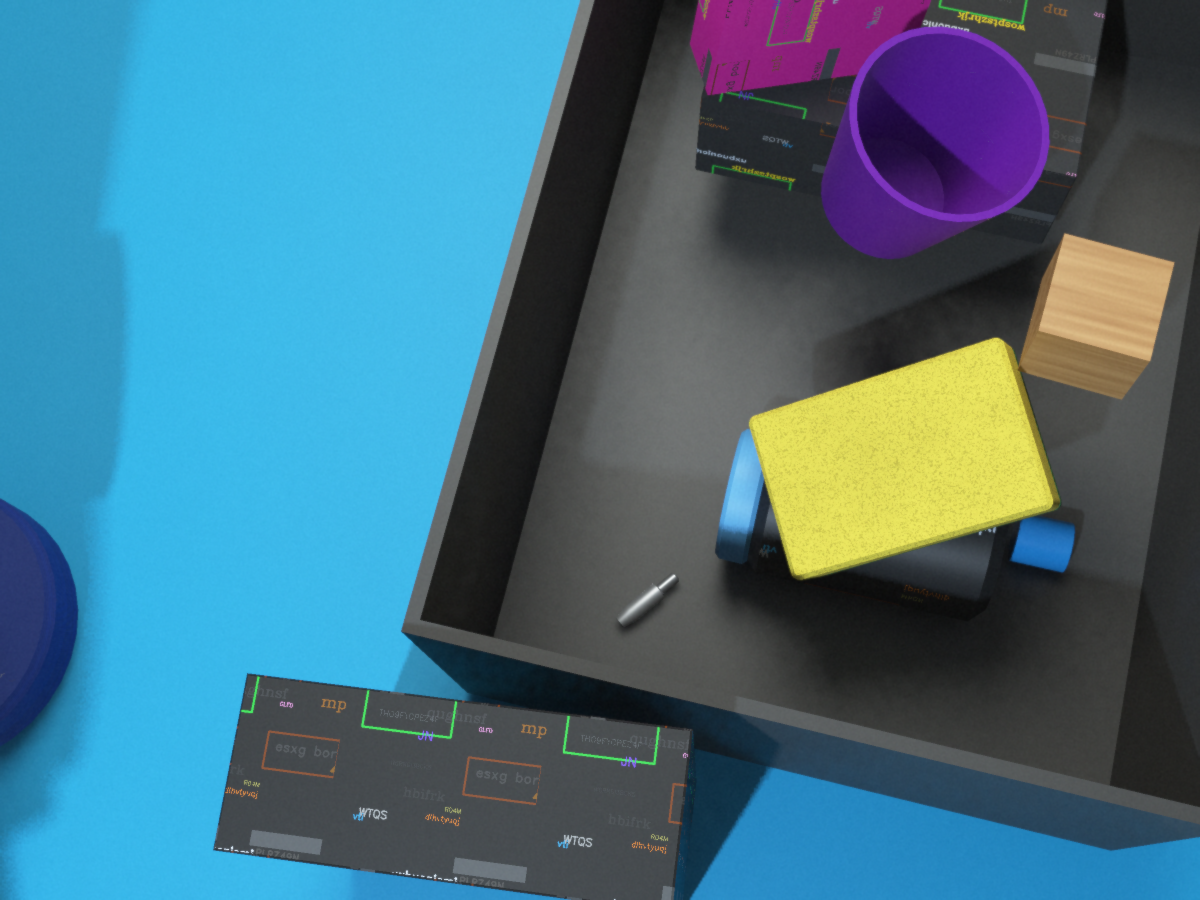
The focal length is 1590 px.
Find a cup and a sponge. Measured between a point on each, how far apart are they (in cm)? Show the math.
Cup: pixel (932, 142), depth ~ 68.2 cm
Sponge: pixel (904, 460), depth ~ 64.3 cm
Difference in the image plane ~ 13.8 cm
Depth difference = 68.2 - 64.3 = 3.9 cm
Distance = sqrt(difference in the image plane**2 + depth difference**2) = sqrt(13.8**2 + 3.9**2) = 14.3 cm
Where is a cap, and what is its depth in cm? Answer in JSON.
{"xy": [1042, 542], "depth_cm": 72.3}
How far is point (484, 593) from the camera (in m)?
0.702
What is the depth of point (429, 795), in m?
0.521
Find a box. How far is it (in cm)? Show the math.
Position in the image: (459, 791)
Edge pixels: (447, 882), (469, 701)
Size in pixels = sqrt((469 - 447)**2 + (882 - 701)**2) = 182 px
Actual size ~ 5.8 cm
Distance from the camera = focal length * actual size / size in pixels = 1590 * 5.8 / 182 = 50.7 cm
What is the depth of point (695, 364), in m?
0.782
